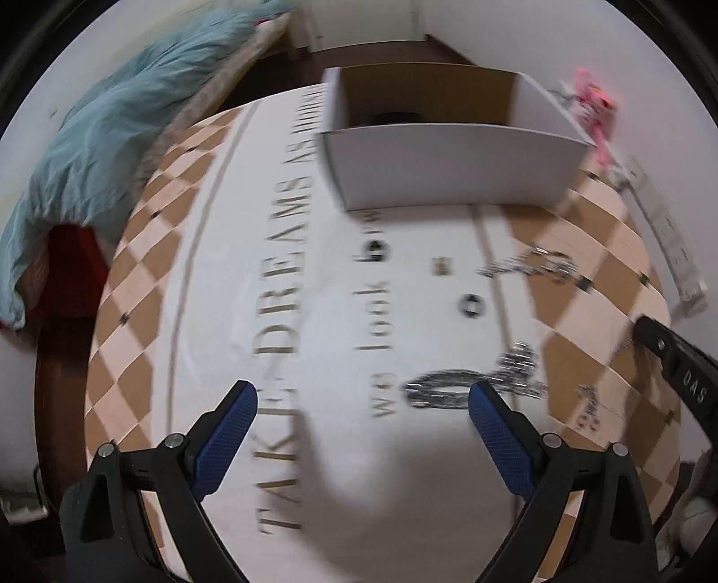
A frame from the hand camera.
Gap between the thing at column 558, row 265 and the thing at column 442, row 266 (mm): 18
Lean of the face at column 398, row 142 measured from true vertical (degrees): 2
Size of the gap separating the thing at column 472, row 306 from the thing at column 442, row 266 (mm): 17
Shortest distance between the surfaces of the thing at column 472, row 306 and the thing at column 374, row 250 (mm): 55
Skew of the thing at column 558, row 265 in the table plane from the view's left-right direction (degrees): 4
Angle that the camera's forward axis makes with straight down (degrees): 25
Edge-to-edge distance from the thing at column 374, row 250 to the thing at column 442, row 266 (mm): 31
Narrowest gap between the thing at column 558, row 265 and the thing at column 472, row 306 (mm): 16
